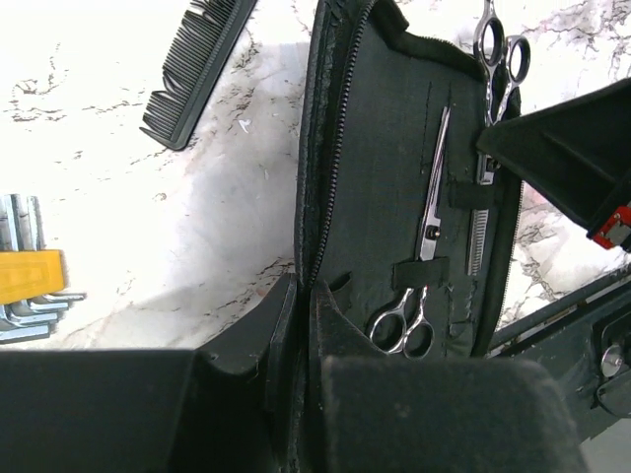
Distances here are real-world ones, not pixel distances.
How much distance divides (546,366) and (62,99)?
1.206 feet

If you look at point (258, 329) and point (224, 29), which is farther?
point (224, 29)

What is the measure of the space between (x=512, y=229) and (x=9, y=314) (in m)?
0.276

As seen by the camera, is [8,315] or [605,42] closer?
[8,315]

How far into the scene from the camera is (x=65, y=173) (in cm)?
15.7

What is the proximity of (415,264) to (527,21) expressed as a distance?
6.88 inches

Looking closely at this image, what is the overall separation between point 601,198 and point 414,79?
11.0cm

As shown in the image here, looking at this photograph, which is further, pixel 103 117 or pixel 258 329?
pixel 103 117

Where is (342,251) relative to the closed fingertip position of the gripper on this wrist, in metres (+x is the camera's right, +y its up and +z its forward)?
(0.019, 0.013, 0.050)

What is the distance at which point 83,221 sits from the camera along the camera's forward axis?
163 millimetres

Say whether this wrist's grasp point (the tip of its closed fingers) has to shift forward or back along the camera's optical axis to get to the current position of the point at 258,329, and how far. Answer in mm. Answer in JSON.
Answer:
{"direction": "back", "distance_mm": 57}

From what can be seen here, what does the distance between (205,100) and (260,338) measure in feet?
0.418

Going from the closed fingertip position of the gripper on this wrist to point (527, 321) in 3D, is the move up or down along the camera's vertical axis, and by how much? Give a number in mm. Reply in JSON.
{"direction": "down", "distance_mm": 43}

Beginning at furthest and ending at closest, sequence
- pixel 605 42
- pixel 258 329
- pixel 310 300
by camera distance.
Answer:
1. pixel 605 42
2. pixel 310 300
3. pixel 258 329

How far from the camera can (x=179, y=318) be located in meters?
0.186

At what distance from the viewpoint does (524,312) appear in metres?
0.290

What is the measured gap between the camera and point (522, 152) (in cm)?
20.2

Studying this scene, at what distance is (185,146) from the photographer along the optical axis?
17.4cm

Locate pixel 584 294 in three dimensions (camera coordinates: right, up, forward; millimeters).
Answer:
(221, -44, 318)

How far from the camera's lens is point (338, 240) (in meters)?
0.196

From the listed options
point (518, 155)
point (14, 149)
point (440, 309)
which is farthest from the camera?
point (440, 309)

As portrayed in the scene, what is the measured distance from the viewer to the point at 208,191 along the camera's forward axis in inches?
7.16

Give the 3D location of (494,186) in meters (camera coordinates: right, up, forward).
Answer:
(0.113, 0.035, 0.246)

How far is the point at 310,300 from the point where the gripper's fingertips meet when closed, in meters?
0.033

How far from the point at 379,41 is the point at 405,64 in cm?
2.0

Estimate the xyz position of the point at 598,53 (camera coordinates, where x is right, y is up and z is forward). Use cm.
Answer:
(20.4, 13.7, 27.8)

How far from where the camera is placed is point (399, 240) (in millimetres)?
223
